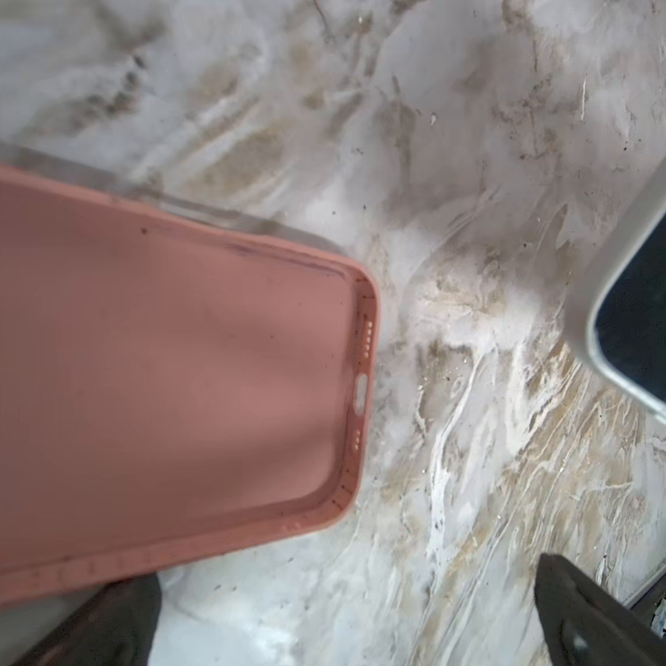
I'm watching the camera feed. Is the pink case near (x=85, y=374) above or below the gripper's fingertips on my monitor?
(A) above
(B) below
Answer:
A
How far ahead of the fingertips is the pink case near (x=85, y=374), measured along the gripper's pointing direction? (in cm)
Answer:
1.1 centimeters
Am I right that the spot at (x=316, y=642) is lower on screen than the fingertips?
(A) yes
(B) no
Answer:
A
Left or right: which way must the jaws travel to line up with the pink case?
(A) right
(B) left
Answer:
B
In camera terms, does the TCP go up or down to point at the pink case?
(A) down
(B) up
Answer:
B
